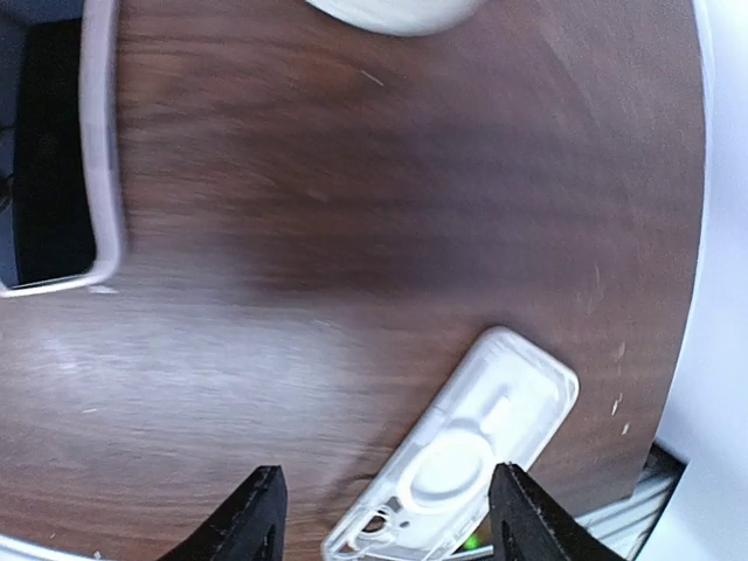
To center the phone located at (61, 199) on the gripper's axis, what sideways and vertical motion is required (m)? 0.132 m to the left / 0.067 m up.
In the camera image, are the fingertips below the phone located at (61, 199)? Yes.
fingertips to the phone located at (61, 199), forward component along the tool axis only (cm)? ~6.3 cm.
